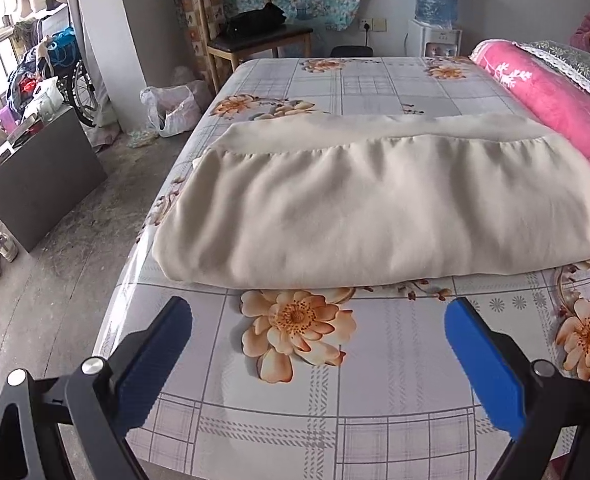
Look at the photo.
Depth order question: does the floral bedsheet near (294,321) come after the surface at (456,29) going away from the camera? Return JSON. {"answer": false}
distance camera the bed near (365,444)
Use m. Return JSON. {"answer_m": 0.18}
The surface at (48,169) is how far from the camera, in m? Return JSON. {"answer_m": 1.00}
